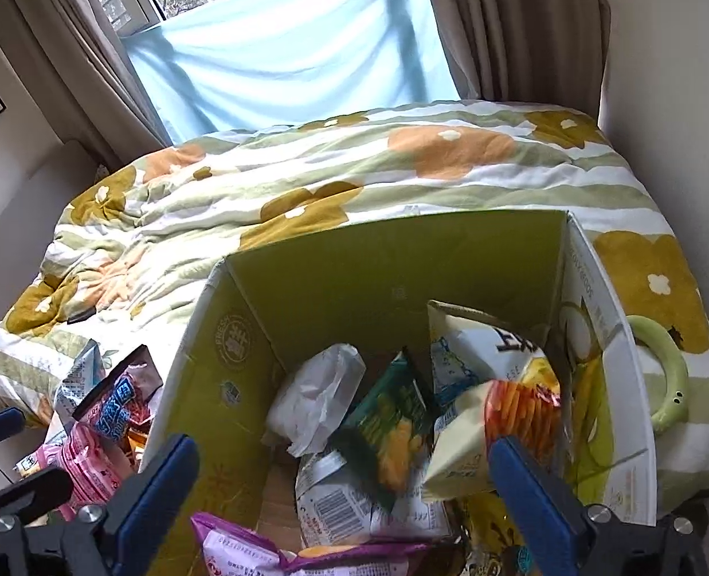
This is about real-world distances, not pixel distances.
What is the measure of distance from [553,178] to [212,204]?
85.7 centimetres

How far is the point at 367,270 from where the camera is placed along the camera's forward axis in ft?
0.82

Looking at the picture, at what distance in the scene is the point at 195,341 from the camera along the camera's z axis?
0.711 ft

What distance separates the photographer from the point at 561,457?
185 millimetres

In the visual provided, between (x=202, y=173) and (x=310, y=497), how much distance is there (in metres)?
1.08

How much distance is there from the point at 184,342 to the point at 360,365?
0.12m

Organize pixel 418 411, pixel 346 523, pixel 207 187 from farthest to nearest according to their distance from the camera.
pixel 207 187, pixel 418 411, pixel 346 523

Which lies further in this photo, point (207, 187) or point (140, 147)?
point (140, 147)

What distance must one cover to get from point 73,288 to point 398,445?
45.00 inches

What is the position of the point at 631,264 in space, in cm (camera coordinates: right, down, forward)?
(48.7, -6.2, 47.8)

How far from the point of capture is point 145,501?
6.3 cm

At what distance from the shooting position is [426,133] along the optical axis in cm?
79.6

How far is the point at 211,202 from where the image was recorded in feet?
2.98

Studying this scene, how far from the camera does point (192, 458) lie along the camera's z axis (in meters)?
0.10

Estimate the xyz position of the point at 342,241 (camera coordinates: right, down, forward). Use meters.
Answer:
(-0.008, -0.032, 0.239)

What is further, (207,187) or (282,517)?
(207,187)

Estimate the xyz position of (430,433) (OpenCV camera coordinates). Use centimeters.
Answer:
(4.5, 8.3, 18.9)

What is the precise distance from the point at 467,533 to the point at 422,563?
0.105 feet

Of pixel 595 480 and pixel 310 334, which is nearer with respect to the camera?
pixel 595 480

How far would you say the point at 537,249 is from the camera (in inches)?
8.26

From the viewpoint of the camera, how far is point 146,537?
0.193 ft

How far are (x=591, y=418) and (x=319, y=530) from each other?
167mm

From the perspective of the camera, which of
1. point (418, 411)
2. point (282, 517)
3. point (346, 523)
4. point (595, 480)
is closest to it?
point (595, 480)
